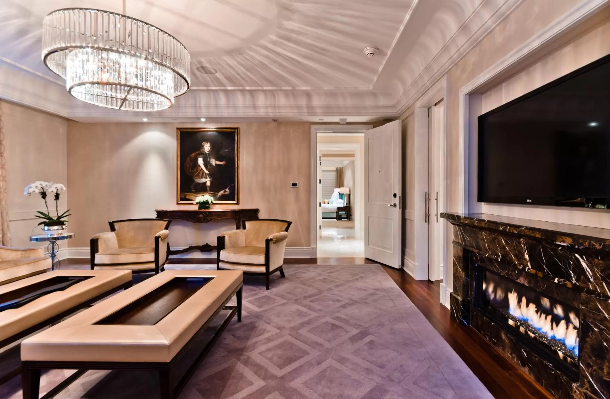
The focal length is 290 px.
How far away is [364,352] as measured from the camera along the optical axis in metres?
2.08

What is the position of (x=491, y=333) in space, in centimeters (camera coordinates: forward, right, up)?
(219, 142, -102)

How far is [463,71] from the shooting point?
9.01 ft

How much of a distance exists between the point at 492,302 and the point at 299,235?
11.3 feet

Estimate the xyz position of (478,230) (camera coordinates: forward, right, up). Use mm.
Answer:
(2258, 1361, -243)

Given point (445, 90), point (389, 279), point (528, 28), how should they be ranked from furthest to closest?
point (389, 279) > point (445, 90) > point (528, 28)

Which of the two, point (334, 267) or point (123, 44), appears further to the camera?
point (334, 267)

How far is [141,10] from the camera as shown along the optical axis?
2658 mm

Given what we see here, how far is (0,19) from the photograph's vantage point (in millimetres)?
2777

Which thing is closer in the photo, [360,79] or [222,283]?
[222,283]

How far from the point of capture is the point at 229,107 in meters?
4.99

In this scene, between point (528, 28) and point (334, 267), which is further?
point (334, 267)

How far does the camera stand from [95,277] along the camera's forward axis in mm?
2475

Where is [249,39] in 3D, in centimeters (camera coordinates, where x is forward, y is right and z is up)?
(314, -60, 174)

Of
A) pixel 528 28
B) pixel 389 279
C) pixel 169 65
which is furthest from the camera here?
pixel 389 279

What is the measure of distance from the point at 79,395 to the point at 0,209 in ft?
12.8

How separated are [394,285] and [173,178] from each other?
166 inches

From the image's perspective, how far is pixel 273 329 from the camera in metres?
2.42

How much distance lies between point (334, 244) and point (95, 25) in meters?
5.49

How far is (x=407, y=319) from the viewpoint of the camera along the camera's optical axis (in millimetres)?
2639

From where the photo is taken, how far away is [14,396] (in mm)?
1597

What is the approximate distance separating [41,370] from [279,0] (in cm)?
315

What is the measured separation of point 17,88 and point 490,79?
585 cm
